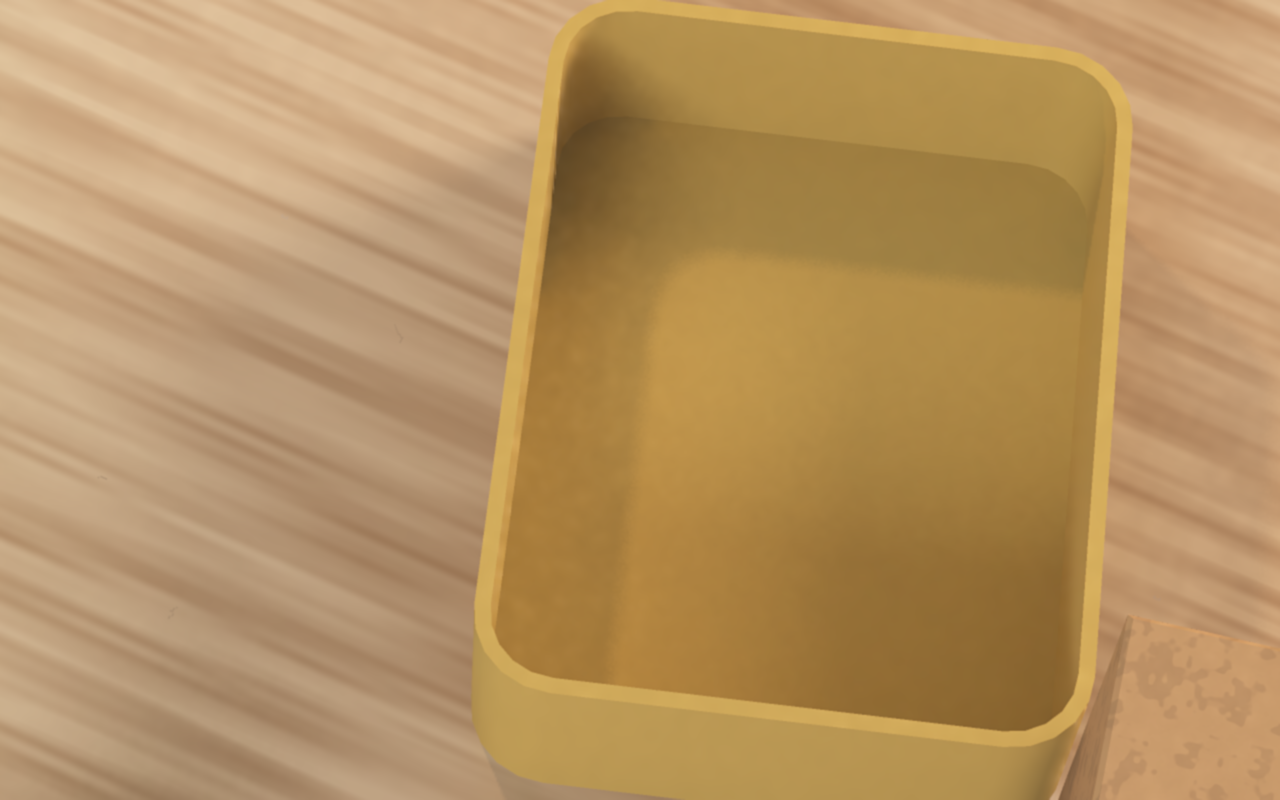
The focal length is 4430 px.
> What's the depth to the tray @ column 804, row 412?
69.1 centimetres
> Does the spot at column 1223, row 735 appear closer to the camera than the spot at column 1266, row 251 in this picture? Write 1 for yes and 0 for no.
1
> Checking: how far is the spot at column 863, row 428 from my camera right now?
69.0 centimetres
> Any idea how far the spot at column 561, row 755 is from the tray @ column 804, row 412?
7.3 centimetres
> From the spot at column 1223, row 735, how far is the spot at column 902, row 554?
9.9 centimetres
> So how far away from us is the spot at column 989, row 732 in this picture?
63.3 centimetres
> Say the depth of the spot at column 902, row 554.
68.1 centimetres
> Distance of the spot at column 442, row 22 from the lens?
72.2 centimetres
